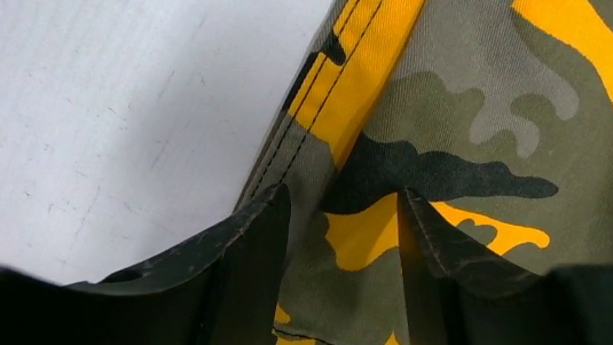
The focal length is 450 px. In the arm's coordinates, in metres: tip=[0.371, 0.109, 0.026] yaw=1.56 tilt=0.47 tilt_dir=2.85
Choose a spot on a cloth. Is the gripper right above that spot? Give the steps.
Cloth: at (520, 63)
Where the gripper would land: (341, 197)
Offset right in the image ≈ 0.060 m
Offset up in the image ≈ 0.041 m
Image right, in the arm's axes = (cos(yaw), sin(yaw)) = (cos(1.56), sin(1.56)) = (0.011, 1.000)
Image up, in the arm's axes = (-sin(yaw), cos(yaw)) = (-1.000, 0.011)
Move = offset right × image right + offset up × image up = 0.060 × (0.011, 1.000) + 0.041 × (-1.000, 0.011) = (-0.040, 0.060) m
New position = tip + move = (0.371, 0.109) + (-0.040, 0.060) = (0.331, 0.169) m
Distance to move = √((-0.040)² + 0.060²) = 0.072 m
Lined up (within 0.02 m)? 0.072 ≥ 0.02, so no
